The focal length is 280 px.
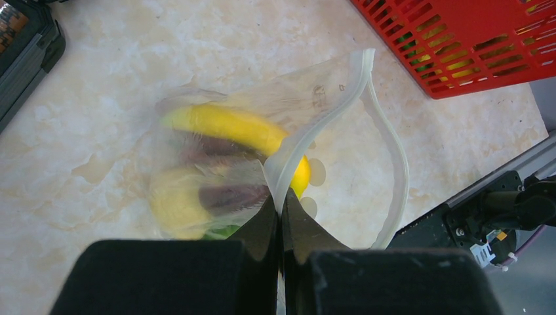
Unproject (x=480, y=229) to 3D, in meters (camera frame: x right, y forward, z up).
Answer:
(0.335, 0.473, -0.121)

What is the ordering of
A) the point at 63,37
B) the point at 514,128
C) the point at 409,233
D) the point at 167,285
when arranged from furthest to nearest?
1. the point at 514,128
2. the point at 409,233
3. the point at 63,37
4. the point at 167,285

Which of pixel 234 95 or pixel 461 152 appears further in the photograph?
pixel 461 152

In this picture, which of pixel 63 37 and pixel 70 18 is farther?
pixel 70 18

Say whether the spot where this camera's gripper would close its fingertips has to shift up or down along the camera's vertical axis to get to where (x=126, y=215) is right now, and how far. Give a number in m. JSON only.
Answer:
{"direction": "down", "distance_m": 0.046}

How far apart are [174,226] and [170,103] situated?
5.86 inches

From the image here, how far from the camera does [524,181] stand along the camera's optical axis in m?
0.537

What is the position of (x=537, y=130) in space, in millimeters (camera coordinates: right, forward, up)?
(522, 574, 55)

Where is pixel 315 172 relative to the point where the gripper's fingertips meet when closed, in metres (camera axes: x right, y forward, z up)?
(0.047, 0.254, -0.002)

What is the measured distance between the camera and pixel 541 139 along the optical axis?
1.893ft

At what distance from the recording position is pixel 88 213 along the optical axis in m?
0.308

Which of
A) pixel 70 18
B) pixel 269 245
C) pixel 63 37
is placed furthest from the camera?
pixel 70 18

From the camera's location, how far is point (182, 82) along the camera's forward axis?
14.00 inches

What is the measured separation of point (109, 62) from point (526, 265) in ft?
2.449

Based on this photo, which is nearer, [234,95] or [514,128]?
[234,95]

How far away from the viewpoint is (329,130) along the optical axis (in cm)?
41.7

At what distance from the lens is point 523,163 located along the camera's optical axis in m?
0.546

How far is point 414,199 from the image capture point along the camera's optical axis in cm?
45.4

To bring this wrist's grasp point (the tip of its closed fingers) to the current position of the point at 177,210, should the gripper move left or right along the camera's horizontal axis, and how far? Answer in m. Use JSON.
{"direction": "left", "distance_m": 0.112}

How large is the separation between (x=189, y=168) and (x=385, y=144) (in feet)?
0.976

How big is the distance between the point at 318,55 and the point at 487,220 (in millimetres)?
393

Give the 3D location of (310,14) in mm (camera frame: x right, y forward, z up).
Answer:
(42, 427, 216)

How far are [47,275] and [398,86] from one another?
0.529 meters

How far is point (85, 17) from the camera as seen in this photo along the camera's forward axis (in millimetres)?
327

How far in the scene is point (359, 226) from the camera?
16.40 inches

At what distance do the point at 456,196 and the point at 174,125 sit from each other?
0.466m

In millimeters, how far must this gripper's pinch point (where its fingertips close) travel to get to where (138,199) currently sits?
244
